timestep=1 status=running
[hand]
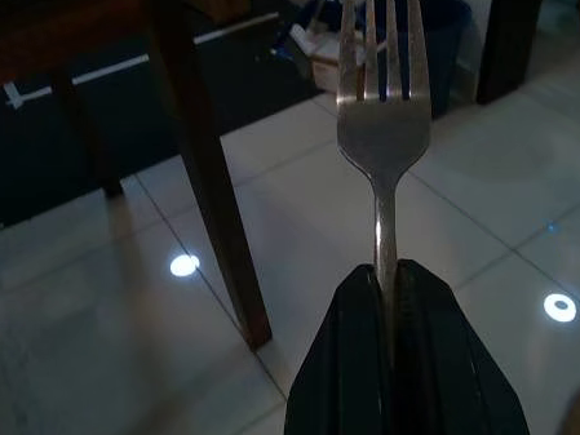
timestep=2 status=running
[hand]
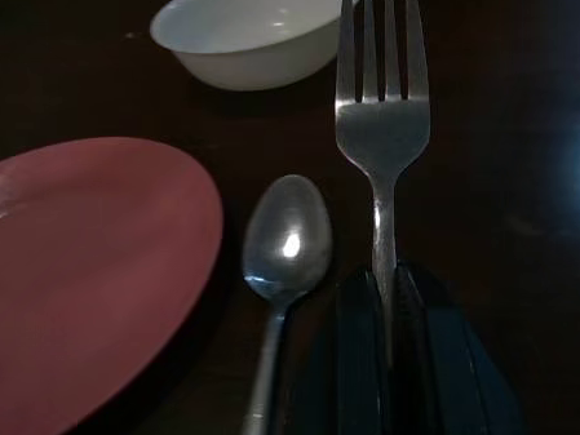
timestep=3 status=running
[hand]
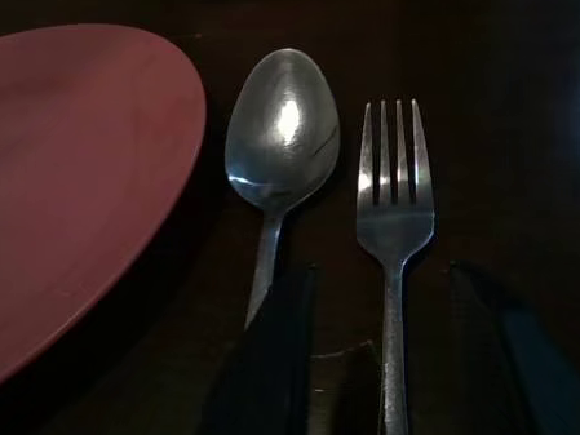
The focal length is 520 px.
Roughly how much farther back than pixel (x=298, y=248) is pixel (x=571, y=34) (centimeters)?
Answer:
3.1 cm
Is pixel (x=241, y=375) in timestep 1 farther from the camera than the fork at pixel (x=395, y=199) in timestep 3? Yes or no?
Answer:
Yes
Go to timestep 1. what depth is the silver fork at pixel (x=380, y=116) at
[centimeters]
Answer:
12.5 cm
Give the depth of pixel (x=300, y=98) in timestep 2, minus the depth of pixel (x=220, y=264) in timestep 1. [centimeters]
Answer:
-45.6 cm
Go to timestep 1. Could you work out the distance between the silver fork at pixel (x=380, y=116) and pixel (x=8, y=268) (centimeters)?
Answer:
116.4 cm
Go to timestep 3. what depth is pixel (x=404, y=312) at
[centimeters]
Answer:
13.8 cm
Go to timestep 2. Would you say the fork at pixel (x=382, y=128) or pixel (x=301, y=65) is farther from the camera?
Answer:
Pixel (x=301, y=65)
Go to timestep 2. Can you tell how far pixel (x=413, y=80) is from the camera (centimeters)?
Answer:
13.3 cm
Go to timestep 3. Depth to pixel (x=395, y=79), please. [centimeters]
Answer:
19.9 cm
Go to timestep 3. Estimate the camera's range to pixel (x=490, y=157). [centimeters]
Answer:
16.5 cm
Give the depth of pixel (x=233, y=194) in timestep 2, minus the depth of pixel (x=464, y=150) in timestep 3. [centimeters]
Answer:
11.6 cm
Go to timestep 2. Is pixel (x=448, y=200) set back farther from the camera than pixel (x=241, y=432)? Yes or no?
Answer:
Yes
